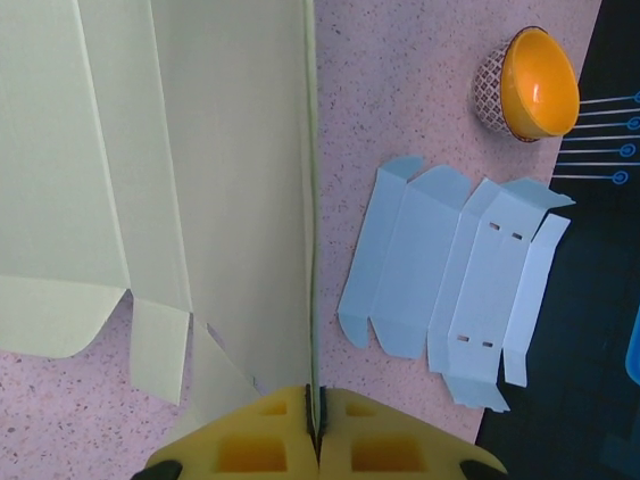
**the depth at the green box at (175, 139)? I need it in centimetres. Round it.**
18 cm

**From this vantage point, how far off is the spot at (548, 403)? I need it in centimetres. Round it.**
56 cm

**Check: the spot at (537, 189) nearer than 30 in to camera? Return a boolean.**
True

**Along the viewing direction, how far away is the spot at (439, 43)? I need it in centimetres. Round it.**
47 cm

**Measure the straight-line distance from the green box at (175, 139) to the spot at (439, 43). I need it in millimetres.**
376 mm

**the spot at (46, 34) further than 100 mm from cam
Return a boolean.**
True

